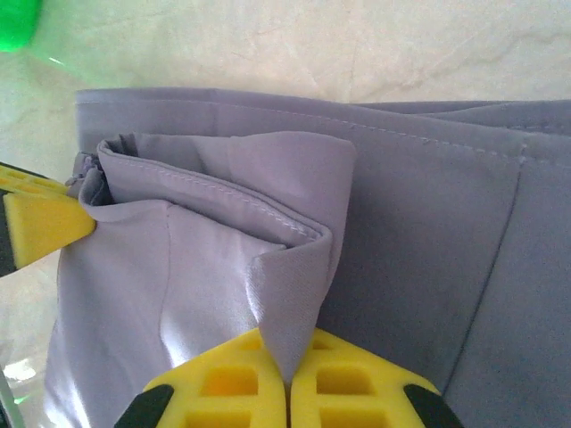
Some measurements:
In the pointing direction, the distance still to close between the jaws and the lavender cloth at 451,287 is 1.6 cm.
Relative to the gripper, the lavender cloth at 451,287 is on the right.
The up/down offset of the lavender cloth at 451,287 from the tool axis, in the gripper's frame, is 0.7 cm up.
